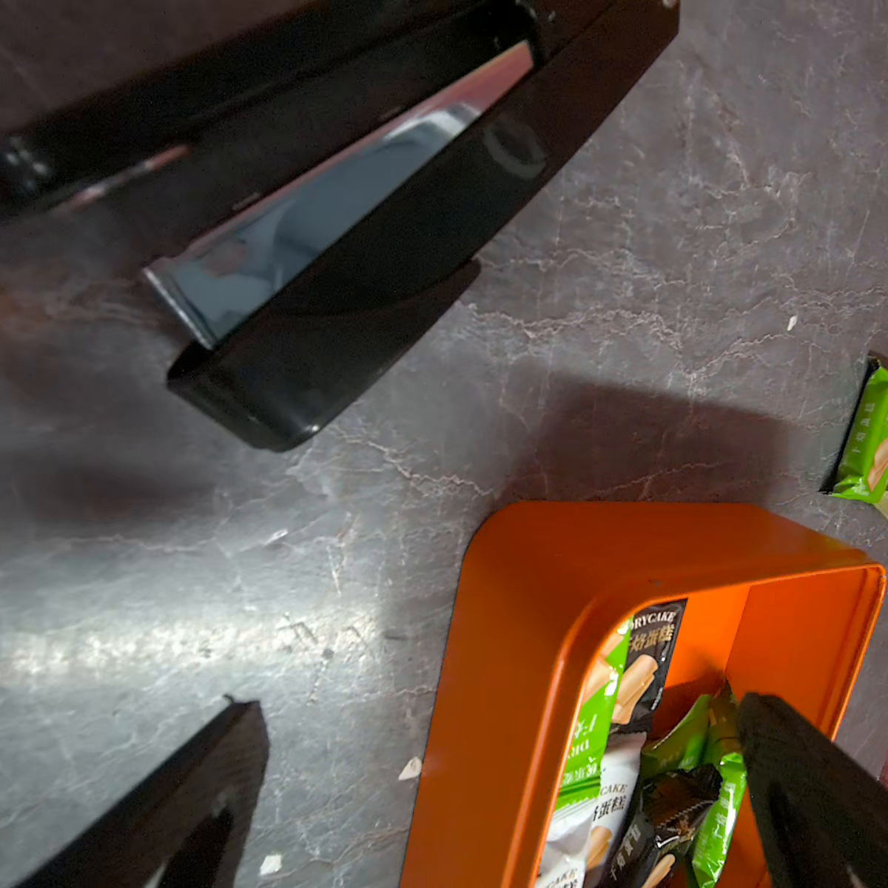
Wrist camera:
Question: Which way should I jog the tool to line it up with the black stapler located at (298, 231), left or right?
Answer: Left.

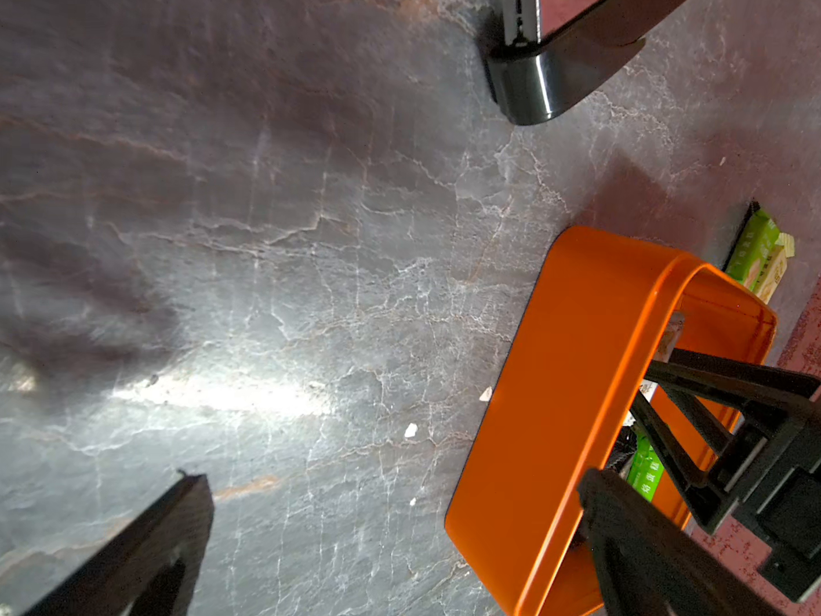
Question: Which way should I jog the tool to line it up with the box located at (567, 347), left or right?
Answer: Right.

